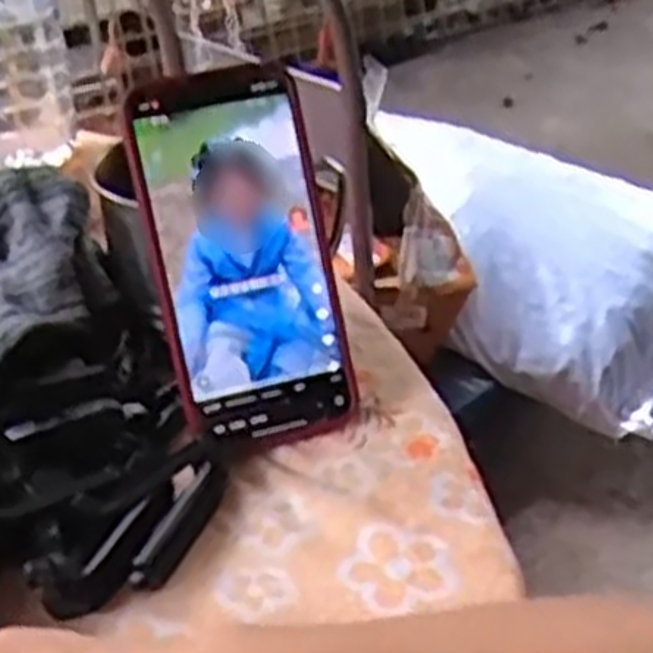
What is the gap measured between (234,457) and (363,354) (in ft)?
0.332

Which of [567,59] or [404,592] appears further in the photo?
[567,59]

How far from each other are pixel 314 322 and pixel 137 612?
0.154m

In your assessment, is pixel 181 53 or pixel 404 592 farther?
pixel 181 53

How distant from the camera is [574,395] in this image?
1.428 m

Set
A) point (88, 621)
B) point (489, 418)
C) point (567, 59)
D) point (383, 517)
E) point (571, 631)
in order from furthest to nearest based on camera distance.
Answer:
1. point (567, 59)
2. point (489, 418)
3. point (383, 517)
4. point (88, 621)
5. point (571, 631)

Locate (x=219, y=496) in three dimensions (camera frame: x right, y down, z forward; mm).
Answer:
(-45, 71, 449)

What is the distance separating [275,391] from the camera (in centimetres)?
48.4

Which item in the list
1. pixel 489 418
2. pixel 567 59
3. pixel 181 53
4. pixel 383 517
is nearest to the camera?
pixel 383 517

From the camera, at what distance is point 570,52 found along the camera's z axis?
236.7cm

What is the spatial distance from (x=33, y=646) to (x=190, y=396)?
7.00 inches

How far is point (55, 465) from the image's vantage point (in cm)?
43.2

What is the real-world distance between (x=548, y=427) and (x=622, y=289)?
21.0 cm

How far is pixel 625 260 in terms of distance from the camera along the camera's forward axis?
150.0cm

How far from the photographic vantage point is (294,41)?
2.234 metres

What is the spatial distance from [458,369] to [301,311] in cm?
103.1

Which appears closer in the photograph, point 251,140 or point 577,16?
point 251,140

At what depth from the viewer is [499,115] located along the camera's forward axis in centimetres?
231.8

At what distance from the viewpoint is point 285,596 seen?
1.347 ft

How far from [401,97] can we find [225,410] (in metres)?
1.936

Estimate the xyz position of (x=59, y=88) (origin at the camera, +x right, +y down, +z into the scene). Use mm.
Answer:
(-169, -150, 692)

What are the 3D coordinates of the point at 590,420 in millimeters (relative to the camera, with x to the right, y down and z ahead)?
(346, 125, 1451)

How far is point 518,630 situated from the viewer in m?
0.344
